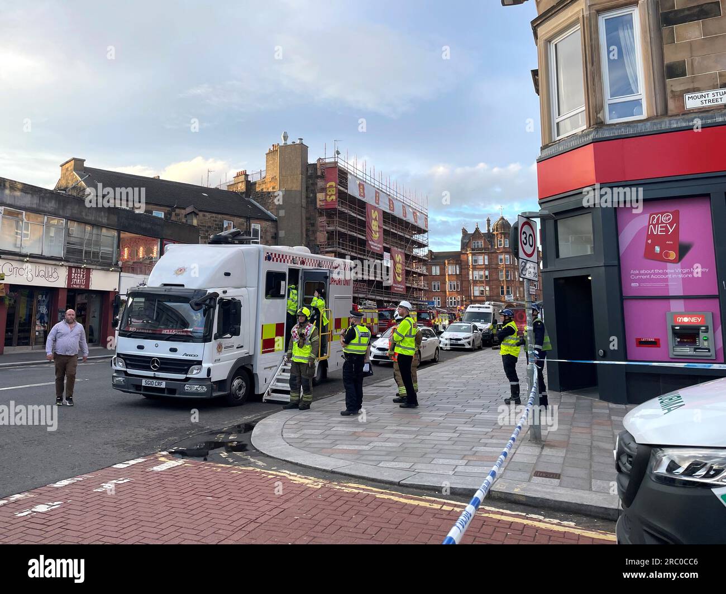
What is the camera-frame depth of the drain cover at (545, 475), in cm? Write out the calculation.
Edge pixels: (533, 473), (560, 476)
Physical size parallel to the image plane ≈ 29.4 cm
Size in pixels = √((560 − 533)² + (476 − 473)²) = 27 px
Focal length ≈ 490 px
Depth = focal length × physical size ÷ size in pixels = 490 × 29.4 ÷ 27 = 533.6 cm
